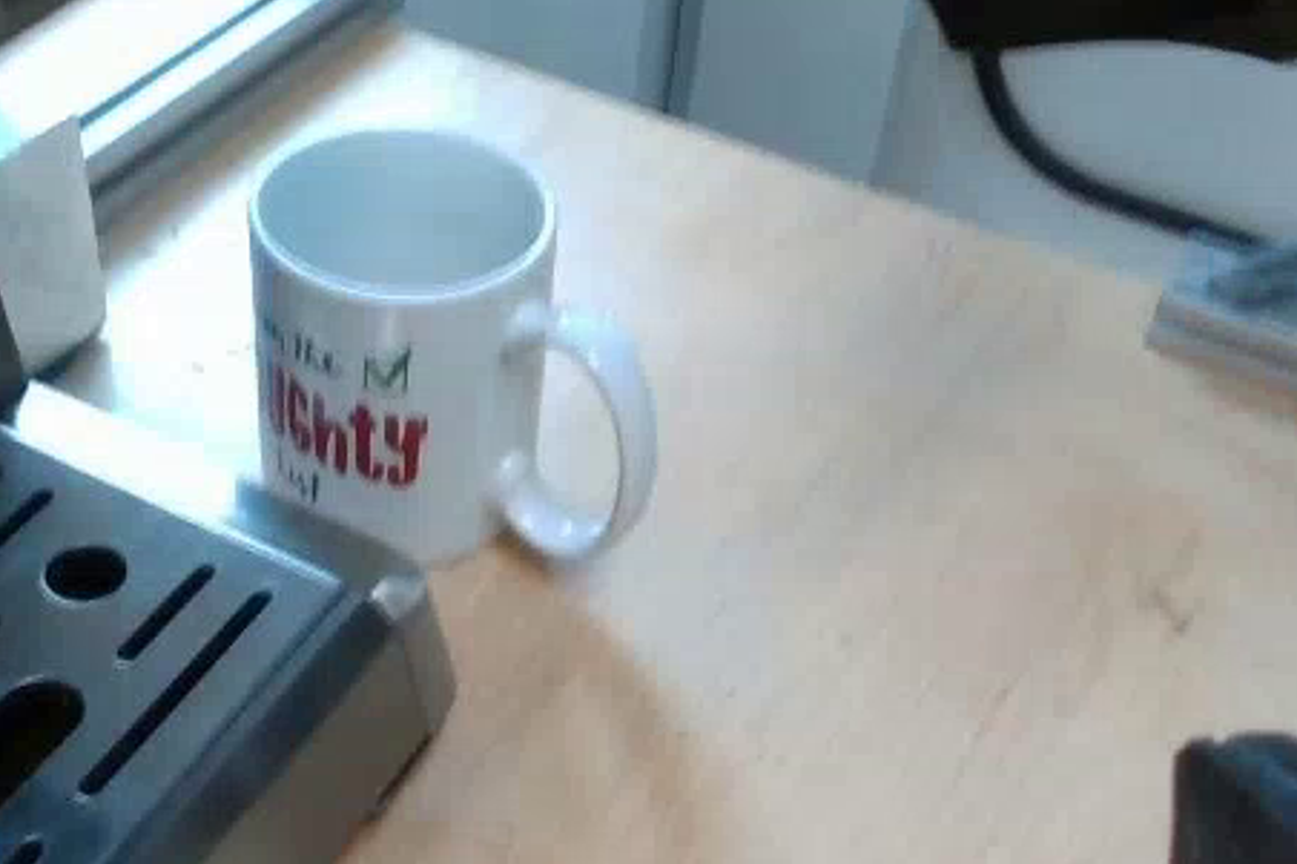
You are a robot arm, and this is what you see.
Out of the thick white handle and the drip tray, the one further from the camera is the thick white handle.
The white mug lies at roughly 0.501 meters from the camera.
A gripper closing on the white mug needs an opening of about 0.097 meters.
